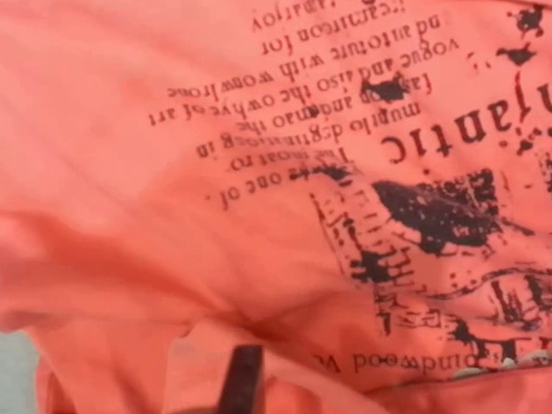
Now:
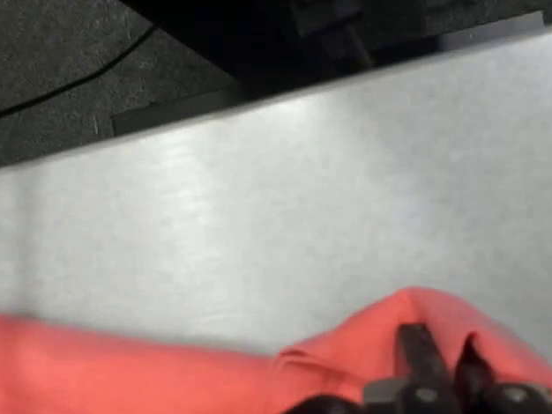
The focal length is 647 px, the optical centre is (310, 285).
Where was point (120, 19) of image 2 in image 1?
out of view
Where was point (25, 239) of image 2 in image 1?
out of view
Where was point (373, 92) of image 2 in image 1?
out of view
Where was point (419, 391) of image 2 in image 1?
on the gripper
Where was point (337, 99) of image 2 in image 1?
out of view
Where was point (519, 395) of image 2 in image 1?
on the gripper
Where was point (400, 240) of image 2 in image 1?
out of view
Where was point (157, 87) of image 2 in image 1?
out of view
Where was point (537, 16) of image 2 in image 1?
out of view
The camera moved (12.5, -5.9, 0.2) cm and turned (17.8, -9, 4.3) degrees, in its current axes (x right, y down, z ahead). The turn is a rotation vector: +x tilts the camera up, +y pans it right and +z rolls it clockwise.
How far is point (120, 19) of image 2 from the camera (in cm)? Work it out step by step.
Same point in image 1: out of view, so can't triangulate
Depth: about 107.8 cm
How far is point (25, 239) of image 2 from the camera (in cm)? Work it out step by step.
Same point in image 1: out of view, so can't triangulate
Depth: about 24.1 cm
